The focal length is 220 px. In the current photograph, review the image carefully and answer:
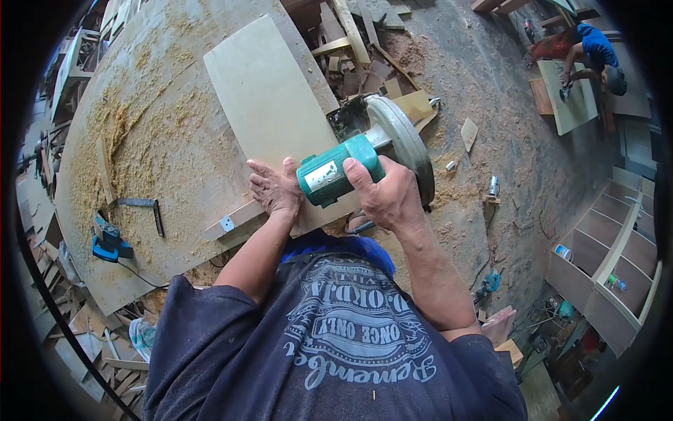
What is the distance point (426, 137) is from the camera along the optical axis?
1179mm

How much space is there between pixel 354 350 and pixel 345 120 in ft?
1.379

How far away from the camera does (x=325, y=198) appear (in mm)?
377

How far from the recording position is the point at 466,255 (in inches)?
57.64

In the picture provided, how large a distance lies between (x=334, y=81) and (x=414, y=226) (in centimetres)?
101.1

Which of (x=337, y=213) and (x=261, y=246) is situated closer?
(x=261, y=246)

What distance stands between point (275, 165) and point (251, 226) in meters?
0.179

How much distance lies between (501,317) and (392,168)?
226.9cm

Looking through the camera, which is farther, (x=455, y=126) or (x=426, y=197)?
(x=455, y=126)

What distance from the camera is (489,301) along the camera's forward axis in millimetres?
1661

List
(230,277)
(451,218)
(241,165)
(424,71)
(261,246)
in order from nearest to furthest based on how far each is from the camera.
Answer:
(230,277)
(261,246)
(241,165)
(424,71)
(451,218)

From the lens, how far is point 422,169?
0.290 meters

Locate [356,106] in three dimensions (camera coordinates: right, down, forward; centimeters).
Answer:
(2.5, -21.5, 39.8)

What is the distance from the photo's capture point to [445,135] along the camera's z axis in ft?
3.896

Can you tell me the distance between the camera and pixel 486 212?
146.0 cm

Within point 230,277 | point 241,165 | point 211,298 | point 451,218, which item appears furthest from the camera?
point 451,218

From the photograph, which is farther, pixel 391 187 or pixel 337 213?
pixel 337 213

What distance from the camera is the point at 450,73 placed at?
1181mm

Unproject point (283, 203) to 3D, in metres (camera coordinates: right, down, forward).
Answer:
(-0.125, -0.019, 0.431)

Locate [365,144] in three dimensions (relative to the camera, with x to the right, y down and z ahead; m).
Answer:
(0.030, -0.093, 0.280)

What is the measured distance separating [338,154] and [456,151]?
116.2 cm

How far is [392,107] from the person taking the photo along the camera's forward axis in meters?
0.298

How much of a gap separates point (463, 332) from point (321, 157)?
0.375 m
